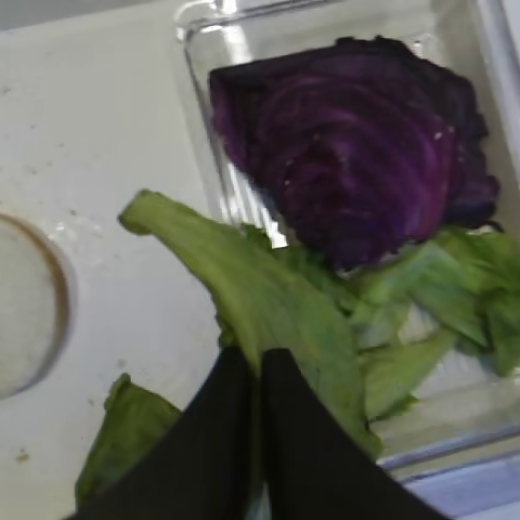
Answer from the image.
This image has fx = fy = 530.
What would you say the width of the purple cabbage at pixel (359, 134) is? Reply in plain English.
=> My estimate is 0.109m.
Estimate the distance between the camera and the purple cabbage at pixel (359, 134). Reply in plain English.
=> Close to 0.222m.
